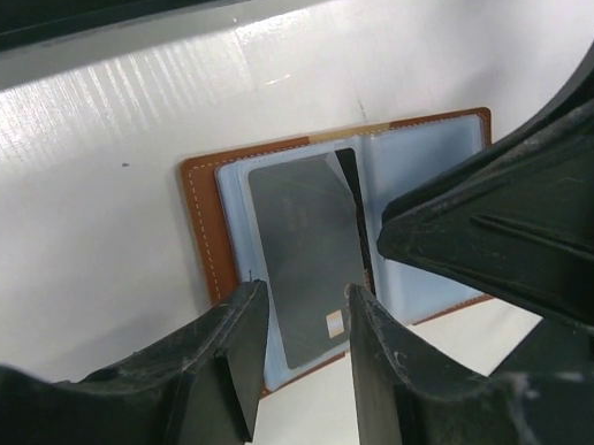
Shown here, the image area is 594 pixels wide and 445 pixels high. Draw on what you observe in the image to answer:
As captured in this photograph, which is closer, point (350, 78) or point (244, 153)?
point (244, 153)

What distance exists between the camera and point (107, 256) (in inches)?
6.18

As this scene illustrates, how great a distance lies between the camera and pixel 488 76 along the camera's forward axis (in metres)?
0.255

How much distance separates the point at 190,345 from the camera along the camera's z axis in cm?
8.9

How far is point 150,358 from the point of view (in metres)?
0.083

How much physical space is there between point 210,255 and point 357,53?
0.112 meters

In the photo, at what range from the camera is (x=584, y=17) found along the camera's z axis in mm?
303

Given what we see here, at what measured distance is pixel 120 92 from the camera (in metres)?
0.154

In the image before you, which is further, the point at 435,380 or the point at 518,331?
the point at 518,331

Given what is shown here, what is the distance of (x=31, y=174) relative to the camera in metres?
0.143

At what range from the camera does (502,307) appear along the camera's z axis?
11.23 inches

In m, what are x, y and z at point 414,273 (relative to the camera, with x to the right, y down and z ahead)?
(0.060, 0.026, 0.225)

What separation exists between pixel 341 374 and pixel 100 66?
16.6 centimetres

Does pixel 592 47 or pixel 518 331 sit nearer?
pixel 592 47

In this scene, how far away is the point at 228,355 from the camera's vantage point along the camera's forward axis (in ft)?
0.282

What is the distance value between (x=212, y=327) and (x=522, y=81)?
0.845 ft

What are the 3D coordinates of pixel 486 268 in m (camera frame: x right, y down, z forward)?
(0.070, 0.017, 0.161)

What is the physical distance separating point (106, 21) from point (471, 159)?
0.141 m

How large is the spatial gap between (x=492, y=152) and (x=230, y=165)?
0.104 metres

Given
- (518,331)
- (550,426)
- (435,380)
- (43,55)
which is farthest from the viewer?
(518,331)

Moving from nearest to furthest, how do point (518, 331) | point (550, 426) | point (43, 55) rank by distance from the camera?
point (550, 426) < point (43, 55) < point (518, 331)

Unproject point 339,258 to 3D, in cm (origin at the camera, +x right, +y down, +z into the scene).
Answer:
(1.9, 1.6, 20.2)

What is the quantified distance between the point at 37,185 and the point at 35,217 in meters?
0.010
